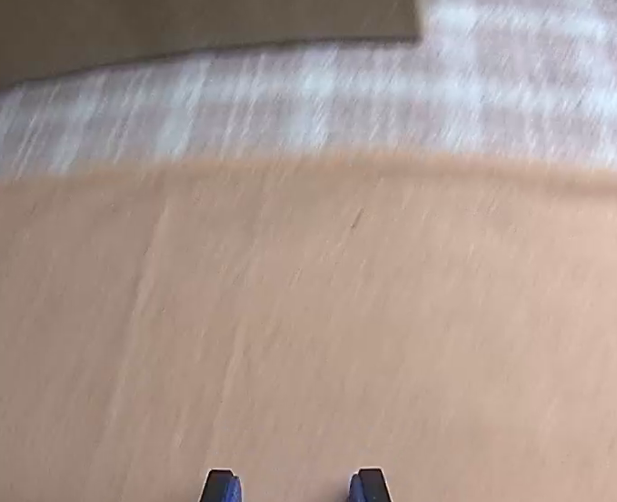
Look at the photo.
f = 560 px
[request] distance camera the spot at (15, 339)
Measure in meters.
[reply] 0.166
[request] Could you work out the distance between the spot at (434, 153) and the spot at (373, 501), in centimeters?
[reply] 10.0
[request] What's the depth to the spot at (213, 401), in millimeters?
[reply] 141
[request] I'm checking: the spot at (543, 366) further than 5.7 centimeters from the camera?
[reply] yep
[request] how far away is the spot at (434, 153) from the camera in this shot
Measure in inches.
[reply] 6.4
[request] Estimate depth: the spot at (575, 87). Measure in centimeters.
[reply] 16.5
